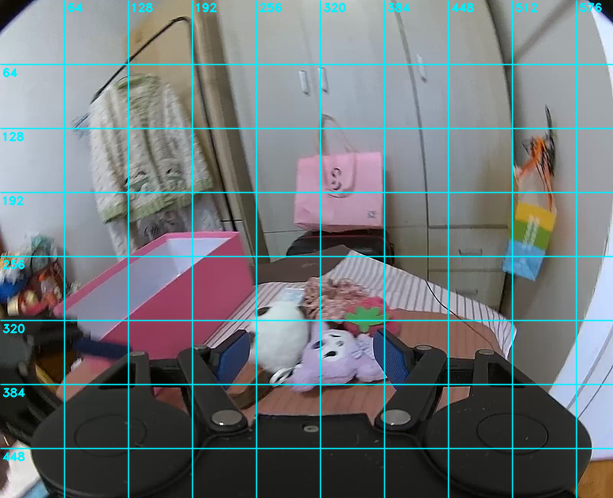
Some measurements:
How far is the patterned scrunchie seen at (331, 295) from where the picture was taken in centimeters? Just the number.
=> 38.5
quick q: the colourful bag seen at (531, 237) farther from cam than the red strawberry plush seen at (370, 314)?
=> Yes
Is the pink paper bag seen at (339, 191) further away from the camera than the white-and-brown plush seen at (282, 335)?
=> Yes
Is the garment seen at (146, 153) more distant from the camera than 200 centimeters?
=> No
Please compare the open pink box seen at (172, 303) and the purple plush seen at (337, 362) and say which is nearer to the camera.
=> purple plush
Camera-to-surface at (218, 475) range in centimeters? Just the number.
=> 4.0
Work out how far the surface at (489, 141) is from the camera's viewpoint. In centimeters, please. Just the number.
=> 77.3
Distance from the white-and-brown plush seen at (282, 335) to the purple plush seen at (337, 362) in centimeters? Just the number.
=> 6.5
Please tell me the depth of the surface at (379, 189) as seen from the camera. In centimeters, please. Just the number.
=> 87.2
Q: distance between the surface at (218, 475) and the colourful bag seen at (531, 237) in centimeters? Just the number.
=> 70.7
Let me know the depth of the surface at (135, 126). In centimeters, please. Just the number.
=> 91.3
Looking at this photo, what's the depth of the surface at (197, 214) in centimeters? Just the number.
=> 133.3
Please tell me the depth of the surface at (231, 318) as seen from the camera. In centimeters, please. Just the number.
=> 42.7
